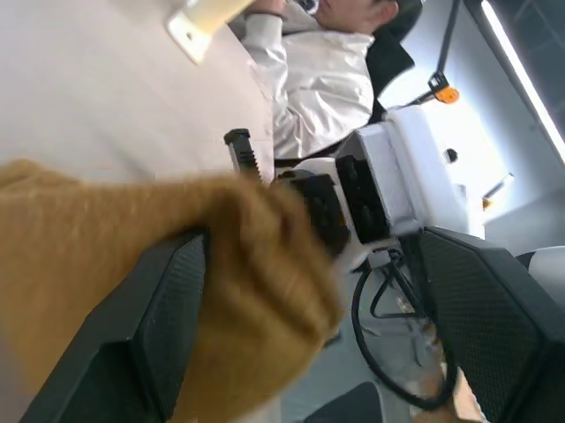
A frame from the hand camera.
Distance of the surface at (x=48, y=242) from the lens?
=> 0.086 m.
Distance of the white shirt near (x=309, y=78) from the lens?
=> 0.808 m.
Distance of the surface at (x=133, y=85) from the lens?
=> 0.231 m.
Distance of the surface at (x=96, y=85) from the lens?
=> 0.196 m.
